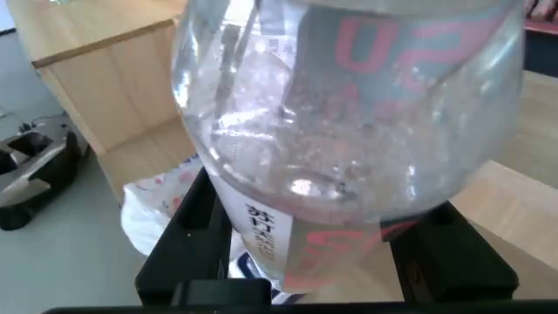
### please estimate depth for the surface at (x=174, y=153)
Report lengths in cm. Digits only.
73.7

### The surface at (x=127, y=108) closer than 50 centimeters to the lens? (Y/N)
N

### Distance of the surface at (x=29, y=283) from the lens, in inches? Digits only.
48.9

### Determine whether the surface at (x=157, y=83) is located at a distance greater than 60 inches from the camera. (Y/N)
N

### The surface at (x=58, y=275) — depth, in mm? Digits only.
1263

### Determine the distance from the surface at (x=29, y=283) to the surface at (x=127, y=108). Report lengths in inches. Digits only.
42.7

